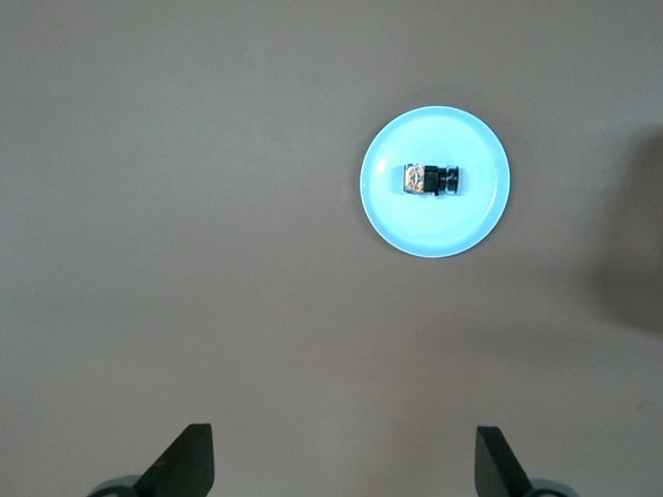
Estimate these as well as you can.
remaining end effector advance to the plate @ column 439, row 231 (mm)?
423

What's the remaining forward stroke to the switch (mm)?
393

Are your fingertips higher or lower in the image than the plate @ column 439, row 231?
lower

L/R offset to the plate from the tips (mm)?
right by 96

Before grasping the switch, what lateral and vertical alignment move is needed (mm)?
right by 79 and up by 151

